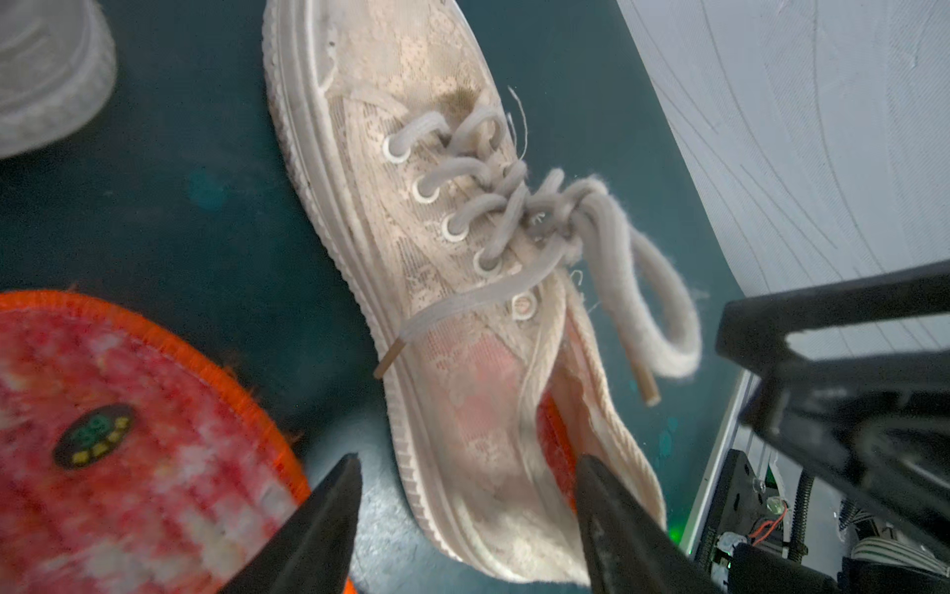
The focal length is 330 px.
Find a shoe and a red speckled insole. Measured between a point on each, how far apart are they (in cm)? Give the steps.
Shoe: pixel (407, 170), depth ~ 12.6 cm
Red speckled insole: pixel (173, 483), depth ~ 10.1 cm
Difference across the image ~ 11.8 cm
Depth difference = 12.6 - 10.1 = 2.5 cm
Distance = sqrt(difference across the image**2 + depth difference**2) = sqrt(11.8**2 + 2.5**2) = 12.1 cm
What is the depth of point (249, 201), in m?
0.13
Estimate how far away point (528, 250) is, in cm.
11.7
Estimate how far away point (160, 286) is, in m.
0.11
